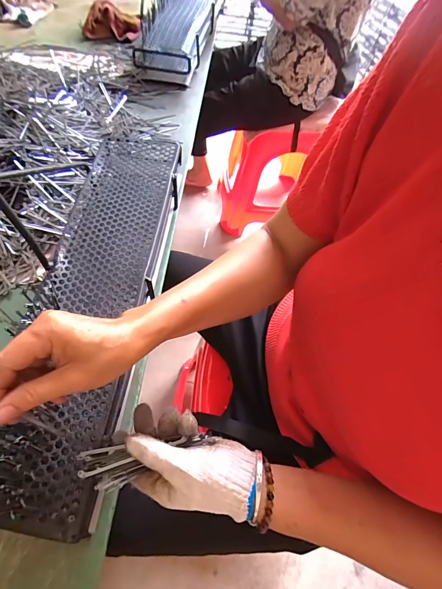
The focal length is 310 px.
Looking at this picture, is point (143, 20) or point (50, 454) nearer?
point (50, 454)

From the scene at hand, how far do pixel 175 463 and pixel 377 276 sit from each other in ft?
0.758

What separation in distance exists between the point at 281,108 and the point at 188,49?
326 mm

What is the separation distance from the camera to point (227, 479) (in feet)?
0.875

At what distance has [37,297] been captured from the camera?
37.8 cm

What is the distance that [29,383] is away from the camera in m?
0.213

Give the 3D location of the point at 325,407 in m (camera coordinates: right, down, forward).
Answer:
(0.101, 0.116, 0.327)

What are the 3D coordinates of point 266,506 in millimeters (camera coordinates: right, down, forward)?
(35, 182, 264)

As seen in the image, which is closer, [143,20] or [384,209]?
[384,209]

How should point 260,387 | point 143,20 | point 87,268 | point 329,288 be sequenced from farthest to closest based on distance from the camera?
point 143,20, point 260,387, point 87,268, point 329,288

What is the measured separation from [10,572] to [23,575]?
15mm

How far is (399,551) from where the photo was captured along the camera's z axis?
0.266 metres

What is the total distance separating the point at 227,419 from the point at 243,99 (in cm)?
96.7

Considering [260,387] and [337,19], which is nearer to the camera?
[260,387]

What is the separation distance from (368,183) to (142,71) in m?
0.850

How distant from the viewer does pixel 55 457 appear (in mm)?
295

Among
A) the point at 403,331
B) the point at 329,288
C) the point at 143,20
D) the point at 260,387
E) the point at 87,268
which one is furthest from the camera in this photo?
the point at 143,20

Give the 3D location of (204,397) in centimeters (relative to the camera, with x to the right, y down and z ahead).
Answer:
(-3.7, 19.2, 56.6)

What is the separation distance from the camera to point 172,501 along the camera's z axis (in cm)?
27.4

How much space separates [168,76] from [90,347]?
89.0 centimetres

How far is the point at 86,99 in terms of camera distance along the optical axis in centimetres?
75.8

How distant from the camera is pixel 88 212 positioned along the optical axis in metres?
0.484

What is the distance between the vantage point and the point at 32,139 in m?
0.580
